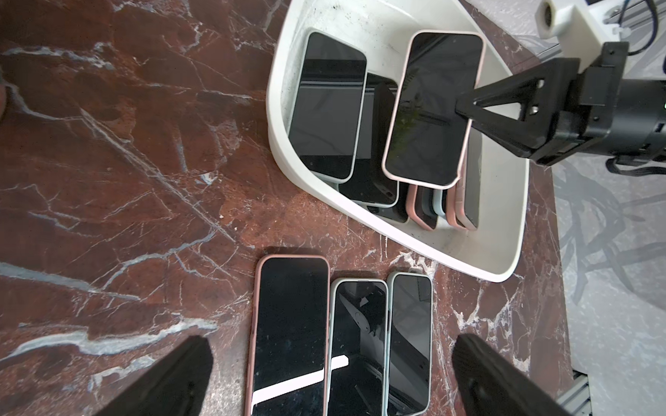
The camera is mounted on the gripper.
Input: Camera-to-pink-cased phone at x=430, y=106 range? Reply in plain English.
Output: About 25.0 cm from the camera.
Input: I need to know which is nearer the camera, point x=354, y=81 or point x=277, y=342. Reply in plain English.
Output: I'd say point x=277, y=342.
Input: Estimate the distance between the camera and point x=135, y=125. Reply in plain English.
Output: About 19.5 cm.
Input: How much further from the lens than point x=112, y=405 is point x=457, y=157? Reply in plain English.
Output: About 18.0 cm further away.
Input: How far from the pink-cased phone at x=430, y=106 is point x=457, y=157? Reply in plain English.
Output: 5.4 cm or so.
